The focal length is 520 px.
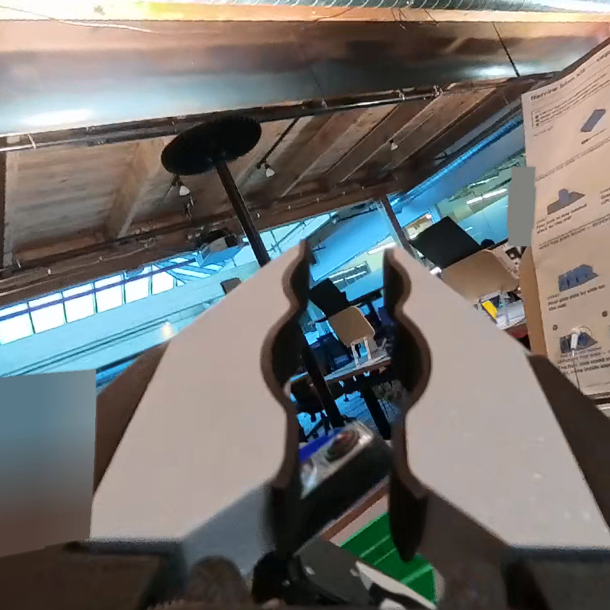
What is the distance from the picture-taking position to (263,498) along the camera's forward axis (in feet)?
0.23

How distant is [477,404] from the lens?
0.08 meters

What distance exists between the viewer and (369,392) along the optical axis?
379.3cm

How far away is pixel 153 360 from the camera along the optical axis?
0.311ft

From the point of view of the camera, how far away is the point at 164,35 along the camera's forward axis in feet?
9.05

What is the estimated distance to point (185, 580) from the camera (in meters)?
0.07

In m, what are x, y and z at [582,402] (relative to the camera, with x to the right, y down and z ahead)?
(0.045, 0.016, 0.080)

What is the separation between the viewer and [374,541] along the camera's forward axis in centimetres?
63.6

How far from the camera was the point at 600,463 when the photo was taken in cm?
7.0

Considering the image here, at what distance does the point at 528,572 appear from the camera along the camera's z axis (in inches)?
2.36
